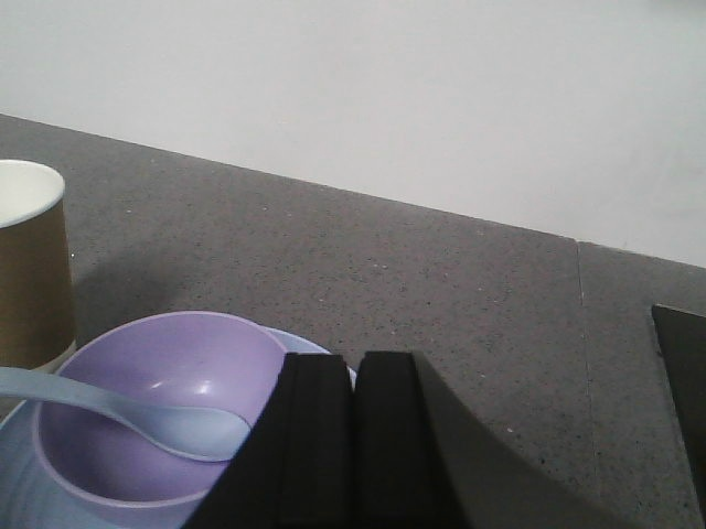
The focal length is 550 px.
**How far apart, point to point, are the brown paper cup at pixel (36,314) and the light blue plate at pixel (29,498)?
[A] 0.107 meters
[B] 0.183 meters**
A

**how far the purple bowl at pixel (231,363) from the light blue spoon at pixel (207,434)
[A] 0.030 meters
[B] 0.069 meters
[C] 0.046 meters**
C

